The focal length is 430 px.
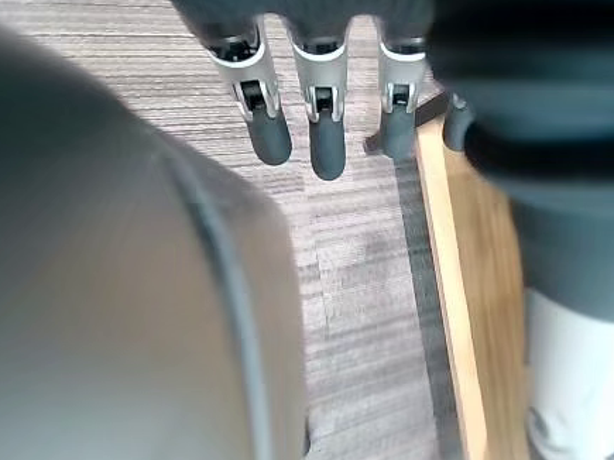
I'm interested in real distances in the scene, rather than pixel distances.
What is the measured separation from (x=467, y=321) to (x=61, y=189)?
493 millimetres

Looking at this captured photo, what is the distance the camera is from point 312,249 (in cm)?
54.1

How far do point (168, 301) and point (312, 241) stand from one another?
0.458 m

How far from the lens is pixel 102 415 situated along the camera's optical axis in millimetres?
57

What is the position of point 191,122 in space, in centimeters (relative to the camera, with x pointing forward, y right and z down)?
(50.4, -13.1, -12.4)

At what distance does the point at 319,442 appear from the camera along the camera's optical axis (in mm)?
533

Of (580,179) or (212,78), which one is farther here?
(212,78)

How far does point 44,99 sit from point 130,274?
0.240 feet

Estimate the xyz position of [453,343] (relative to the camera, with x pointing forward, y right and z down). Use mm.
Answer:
(493, 176, 136)

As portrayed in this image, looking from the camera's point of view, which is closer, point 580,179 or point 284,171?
point 580,179

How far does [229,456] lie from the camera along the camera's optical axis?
4.28 inches

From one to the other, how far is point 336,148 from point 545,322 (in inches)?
4.55

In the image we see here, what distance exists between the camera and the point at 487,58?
45mm

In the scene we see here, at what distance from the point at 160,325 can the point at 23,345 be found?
0.083 ft

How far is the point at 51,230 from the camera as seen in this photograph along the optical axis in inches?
2.79

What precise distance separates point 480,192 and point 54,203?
497 mm

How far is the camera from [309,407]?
53.1cm

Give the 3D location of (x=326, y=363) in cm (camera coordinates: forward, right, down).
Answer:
(54.0, 2.6, 17.0)

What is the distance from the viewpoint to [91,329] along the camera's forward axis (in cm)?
6.3

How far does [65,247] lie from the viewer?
0.230 feet

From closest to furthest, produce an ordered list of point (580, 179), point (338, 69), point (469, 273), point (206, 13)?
point (580, 179) → point (206, 13) → point (338, 69) → point (469, 273)

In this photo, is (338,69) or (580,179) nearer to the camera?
(580,179)

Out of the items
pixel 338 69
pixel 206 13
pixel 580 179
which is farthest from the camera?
pixel 338 69
